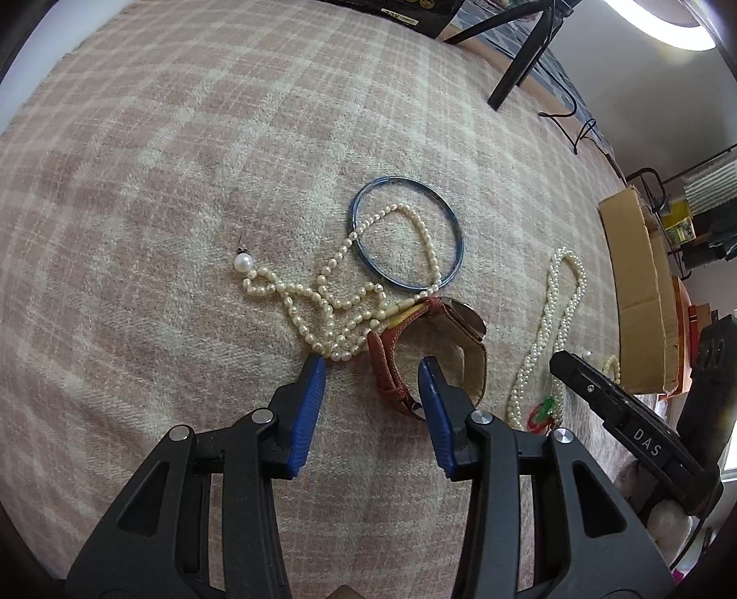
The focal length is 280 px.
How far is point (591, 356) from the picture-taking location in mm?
200

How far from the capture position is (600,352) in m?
0.209

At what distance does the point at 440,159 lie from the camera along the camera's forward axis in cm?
17.5

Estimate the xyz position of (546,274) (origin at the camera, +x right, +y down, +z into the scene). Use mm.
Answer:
(139, -13, 192)

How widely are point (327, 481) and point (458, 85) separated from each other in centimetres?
33.0

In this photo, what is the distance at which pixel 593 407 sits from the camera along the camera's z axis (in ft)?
0.418

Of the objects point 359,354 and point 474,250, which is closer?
point 359,354

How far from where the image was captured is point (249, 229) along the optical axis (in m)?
0.120

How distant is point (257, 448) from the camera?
63mm

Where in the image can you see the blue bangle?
[408, 233]

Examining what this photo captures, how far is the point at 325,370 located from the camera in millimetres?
120

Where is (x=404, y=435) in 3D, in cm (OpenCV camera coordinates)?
(1.7, 7.1, 12.6)

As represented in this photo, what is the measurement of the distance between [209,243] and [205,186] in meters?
0.031

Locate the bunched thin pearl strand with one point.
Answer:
(323, 314)

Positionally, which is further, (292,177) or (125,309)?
(292,177)

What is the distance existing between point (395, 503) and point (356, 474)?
0.100ft

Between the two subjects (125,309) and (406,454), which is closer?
(125,309)

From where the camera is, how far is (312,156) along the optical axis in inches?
5.52

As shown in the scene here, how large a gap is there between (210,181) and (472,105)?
0.238 metres
